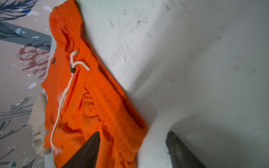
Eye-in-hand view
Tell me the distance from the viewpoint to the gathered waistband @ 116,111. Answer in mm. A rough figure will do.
128 mm
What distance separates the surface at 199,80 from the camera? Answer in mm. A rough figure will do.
81 mm
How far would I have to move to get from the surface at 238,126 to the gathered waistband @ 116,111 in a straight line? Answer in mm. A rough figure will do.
115 mm
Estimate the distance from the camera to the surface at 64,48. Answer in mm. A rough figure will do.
241 mm
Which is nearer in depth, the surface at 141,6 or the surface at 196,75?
the surface at 196,75
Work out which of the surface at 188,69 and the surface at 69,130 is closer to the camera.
the surface at 188,69
